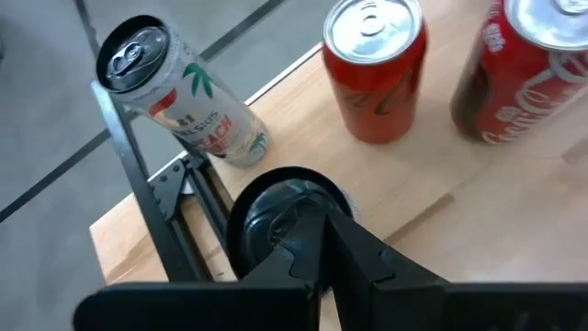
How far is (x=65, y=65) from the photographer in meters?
1.949

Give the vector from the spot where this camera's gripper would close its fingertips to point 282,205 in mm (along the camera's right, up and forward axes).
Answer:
(-16, 3, 16)

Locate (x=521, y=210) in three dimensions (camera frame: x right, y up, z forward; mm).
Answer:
(203, -38, 266)

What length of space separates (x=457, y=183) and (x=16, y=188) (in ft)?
7.753

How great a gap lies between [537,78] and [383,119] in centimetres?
9.0

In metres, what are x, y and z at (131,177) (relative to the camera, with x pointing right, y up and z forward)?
(-0.097, -0.006, 0.175)

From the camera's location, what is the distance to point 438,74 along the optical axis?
278mm

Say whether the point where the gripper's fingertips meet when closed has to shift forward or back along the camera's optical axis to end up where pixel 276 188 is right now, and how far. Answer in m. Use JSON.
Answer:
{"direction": "forward", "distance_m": 0.021}

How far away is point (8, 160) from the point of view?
185.8 centimetres

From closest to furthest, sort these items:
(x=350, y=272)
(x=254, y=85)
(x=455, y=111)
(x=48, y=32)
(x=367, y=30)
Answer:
1. (x=350, y=272)
2. (x=367, y=30)
3. (x=455, y=111)
4. (x=254, y=85)
5. (x=48, y=32)

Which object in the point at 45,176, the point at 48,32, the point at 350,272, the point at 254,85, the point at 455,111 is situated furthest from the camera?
the point at 48,32

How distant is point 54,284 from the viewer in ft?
4.872

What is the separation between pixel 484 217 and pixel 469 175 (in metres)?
0.056

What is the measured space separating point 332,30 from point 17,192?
2312mm

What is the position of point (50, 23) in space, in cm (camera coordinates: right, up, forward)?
(-177.8, 104.8, 213.2)

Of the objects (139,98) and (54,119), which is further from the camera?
(54,119)

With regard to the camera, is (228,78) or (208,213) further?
(228,78)

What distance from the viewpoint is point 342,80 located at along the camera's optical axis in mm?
183

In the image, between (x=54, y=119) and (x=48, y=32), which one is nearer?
(x=54, y=119)

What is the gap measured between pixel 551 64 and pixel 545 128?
0.572ft

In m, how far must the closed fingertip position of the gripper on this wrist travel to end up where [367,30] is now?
0.118

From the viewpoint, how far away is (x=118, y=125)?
191 millimetres

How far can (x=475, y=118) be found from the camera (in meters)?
0.216

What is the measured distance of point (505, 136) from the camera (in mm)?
222

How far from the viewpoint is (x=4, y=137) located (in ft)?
6.348

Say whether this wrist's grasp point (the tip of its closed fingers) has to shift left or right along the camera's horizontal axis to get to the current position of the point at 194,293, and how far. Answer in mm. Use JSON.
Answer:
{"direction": "left", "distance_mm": 22}

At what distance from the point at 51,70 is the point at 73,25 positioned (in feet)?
1.165
